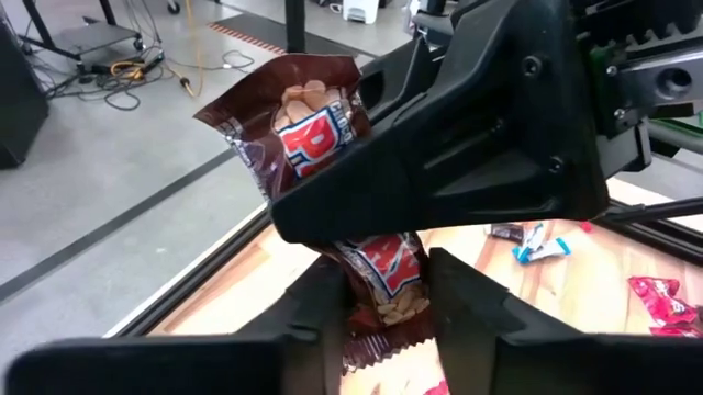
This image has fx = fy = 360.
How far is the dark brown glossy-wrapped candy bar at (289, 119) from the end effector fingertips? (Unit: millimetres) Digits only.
52
